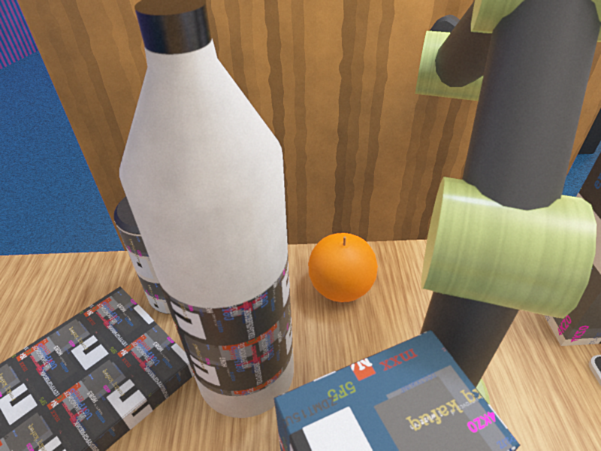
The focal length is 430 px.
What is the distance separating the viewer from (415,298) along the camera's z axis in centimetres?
45.1

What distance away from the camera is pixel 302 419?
7.93 inches

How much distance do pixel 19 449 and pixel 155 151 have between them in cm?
28.1

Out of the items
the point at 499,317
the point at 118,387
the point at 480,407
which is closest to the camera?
the point at 480,407

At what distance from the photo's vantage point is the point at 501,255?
0.20m

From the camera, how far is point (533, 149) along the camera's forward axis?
0.20 m

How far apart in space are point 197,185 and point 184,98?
39mm

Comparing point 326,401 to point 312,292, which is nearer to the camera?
point 326,401

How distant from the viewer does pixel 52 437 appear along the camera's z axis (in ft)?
1.09

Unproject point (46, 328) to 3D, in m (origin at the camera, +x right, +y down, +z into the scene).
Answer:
(-0.255, 0.103, 0.433)

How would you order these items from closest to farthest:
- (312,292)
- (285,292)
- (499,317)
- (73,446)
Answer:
(499,317) < (285,292) < (73,446) < (312,292)

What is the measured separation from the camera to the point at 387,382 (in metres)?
0.21

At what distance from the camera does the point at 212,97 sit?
0.20 meters

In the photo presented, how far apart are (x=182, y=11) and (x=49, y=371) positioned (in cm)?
33.7

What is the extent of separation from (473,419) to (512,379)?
0.22 m

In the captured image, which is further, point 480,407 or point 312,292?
point 312,292

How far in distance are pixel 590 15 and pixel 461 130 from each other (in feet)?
2.09

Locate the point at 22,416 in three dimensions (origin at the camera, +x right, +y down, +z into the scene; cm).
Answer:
(-22.3, 15.3, 34.5)

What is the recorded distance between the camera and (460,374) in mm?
216

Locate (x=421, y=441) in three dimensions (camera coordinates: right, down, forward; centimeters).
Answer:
(5.4, 9.7, 19.4)

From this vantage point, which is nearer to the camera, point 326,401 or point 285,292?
point 326,401

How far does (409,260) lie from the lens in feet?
1.61

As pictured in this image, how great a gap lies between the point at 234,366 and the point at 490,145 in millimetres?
219
